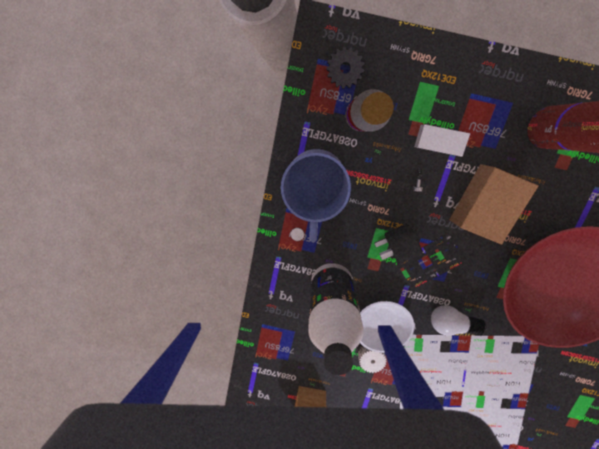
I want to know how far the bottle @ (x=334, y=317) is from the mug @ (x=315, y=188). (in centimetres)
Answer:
Approx. 18.4 cm
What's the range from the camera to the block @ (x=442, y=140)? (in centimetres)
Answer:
Approx. 41.8 cm
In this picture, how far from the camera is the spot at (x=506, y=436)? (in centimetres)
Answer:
Approx. 56.7 cm
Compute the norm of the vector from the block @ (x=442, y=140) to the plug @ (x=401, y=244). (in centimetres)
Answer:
Approx. 14.6 cm
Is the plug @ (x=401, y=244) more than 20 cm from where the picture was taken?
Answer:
Yes
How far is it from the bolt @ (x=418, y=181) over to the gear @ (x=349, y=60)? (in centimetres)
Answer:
Approx. 18.4 cm
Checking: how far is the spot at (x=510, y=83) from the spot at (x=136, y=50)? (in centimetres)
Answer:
Approx. 124.5 cm
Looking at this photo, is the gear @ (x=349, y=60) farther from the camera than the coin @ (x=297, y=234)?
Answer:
No
